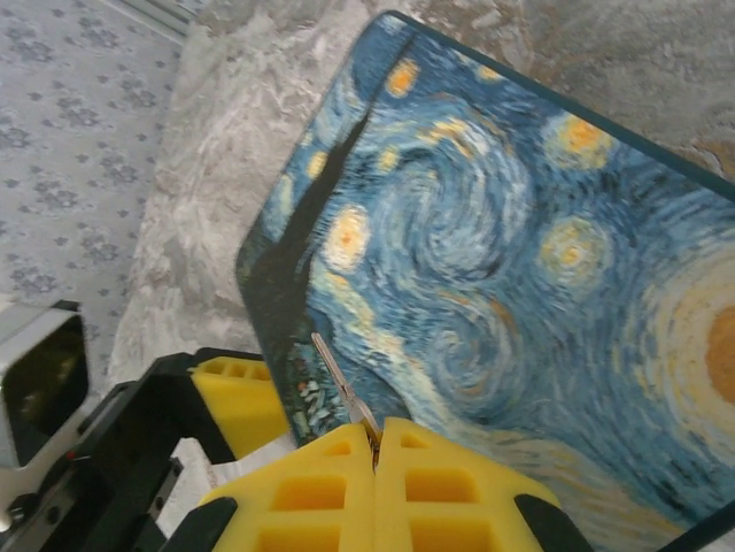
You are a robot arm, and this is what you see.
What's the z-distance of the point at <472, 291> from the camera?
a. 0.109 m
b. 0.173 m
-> a.
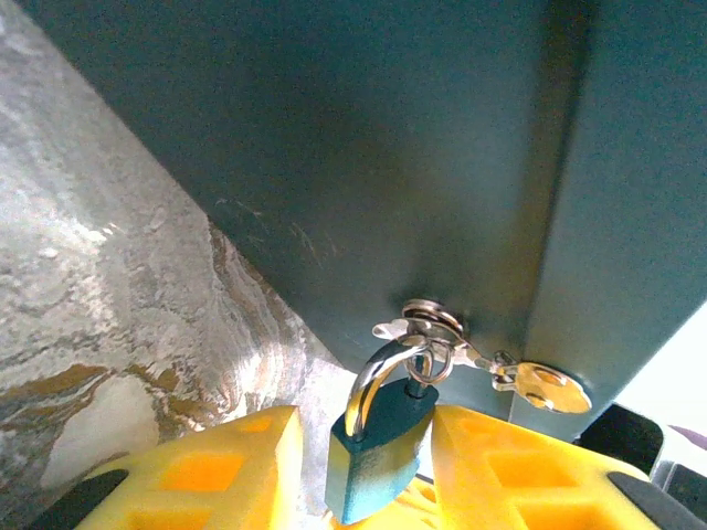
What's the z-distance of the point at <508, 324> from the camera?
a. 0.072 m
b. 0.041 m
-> a.
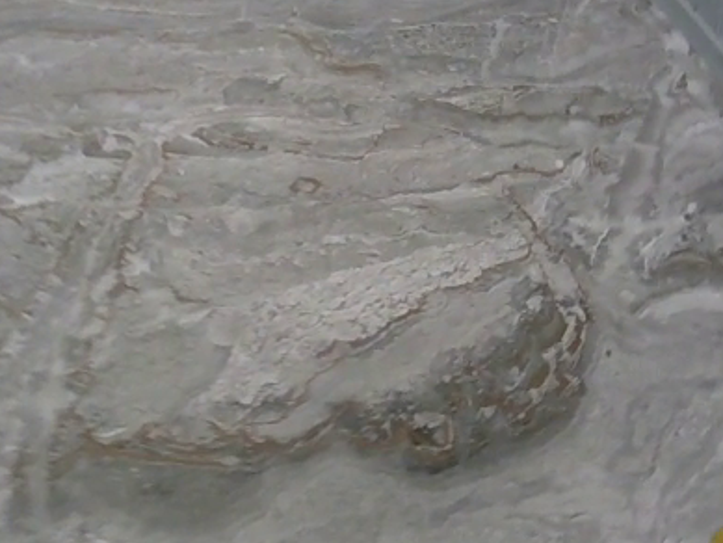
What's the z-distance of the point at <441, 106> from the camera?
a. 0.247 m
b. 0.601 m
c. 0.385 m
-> c.
